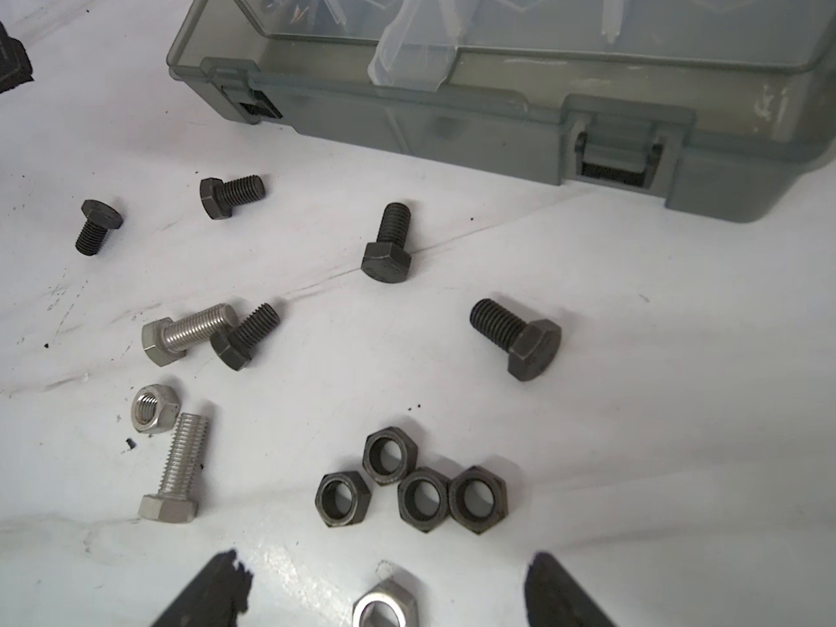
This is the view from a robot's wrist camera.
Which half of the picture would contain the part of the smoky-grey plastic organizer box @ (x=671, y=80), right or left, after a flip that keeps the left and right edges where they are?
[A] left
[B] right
B
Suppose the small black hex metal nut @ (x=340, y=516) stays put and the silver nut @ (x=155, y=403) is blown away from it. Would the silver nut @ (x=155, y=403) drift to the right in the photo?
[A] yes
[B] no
B
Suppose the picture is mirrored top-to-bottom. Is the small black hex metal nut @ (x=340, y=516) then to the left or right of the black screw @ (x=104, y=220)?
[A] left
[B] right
B
